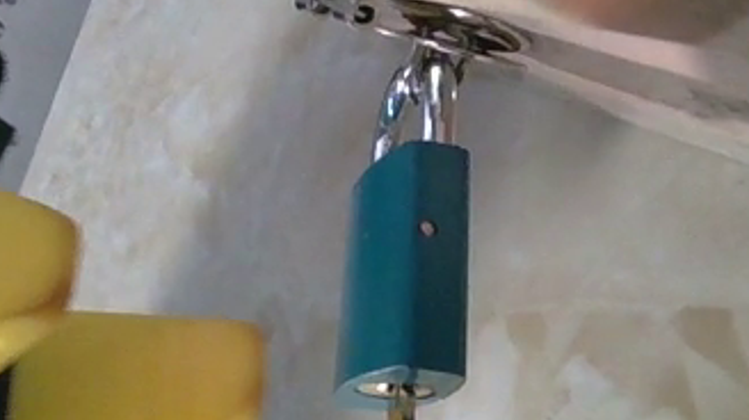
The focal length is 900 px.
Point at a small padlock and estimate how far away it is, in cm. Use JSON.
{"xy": [405, 313], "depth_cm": 9.0}
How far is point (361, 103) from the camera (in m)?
0.233
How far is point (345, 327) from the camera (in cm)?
9.6
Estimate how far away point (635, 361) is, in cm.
13.5
